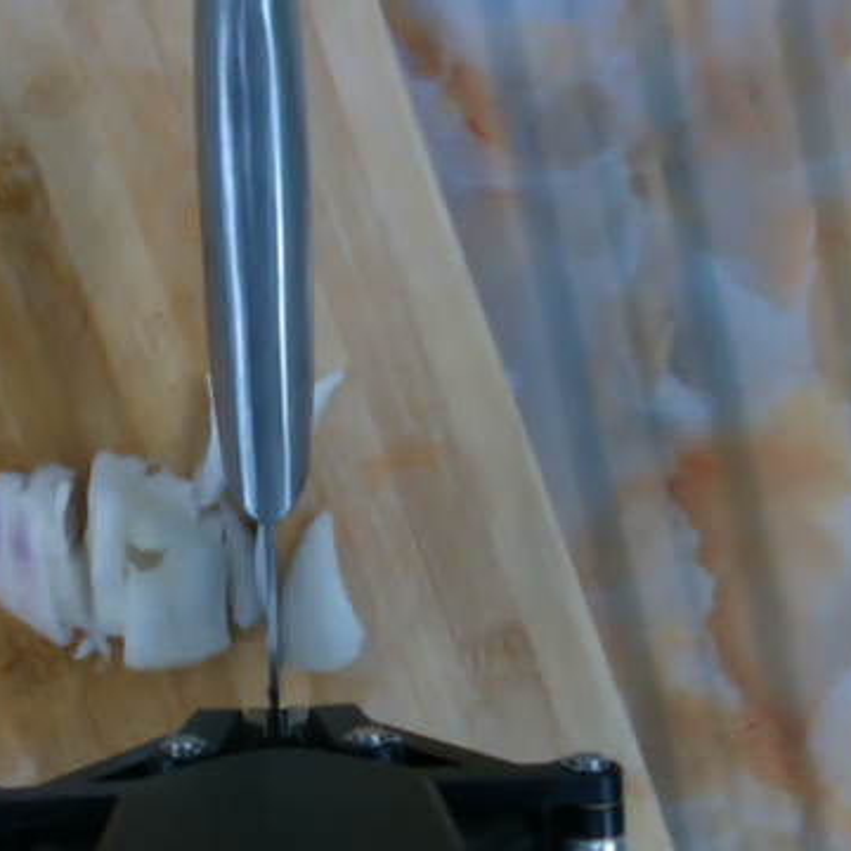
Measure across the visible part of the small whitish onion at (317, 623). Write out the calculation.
Actual size ≈ 3.4 cm
Edge pixels: (297, 551), (331, 669)
Size in pixels = √((331 − 297)² + (669 − 551)²) = 123 px
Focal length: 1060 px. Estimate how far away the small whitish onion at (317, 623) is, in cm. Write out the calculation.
Distance = focal length × actual size / size in pixels = 1060 × 3.4 / 123 = 29.3 cm
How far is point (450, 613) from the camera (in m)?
0.29
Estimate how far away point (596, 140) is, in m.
0.30
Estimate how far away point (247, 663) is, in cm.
29.5
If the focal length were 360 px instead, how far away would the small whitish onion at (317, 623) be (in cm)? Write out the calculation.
Distance = focal length × actual size / size in pixels = 360 × 3.4 / 123 = 10.0 cm
